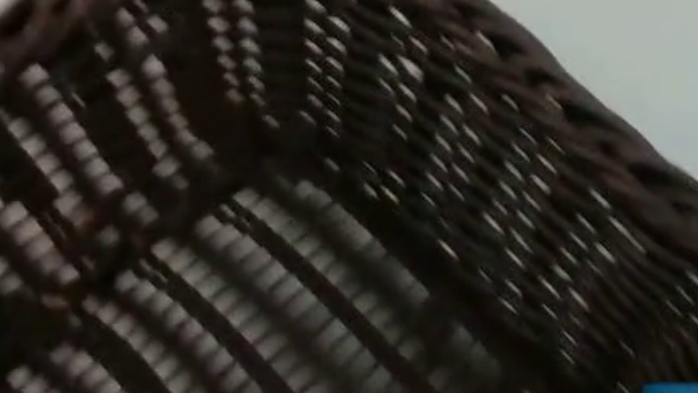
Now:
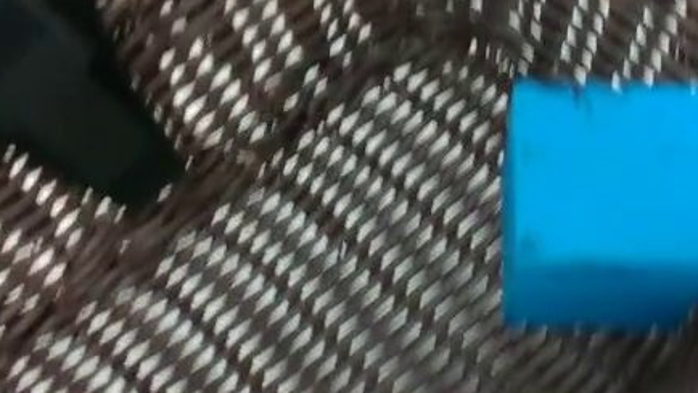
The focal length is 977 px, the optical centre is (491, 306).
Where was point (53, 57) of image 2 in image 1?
out of view
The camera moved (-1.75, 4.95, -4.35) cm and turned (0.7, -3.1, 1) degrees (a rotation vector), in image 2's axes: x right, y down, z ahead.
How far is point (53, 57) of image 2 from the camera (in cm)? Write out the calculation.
Match in image 1: out of view, so can't triangulate
Depth by eye ~ 22.3 cm
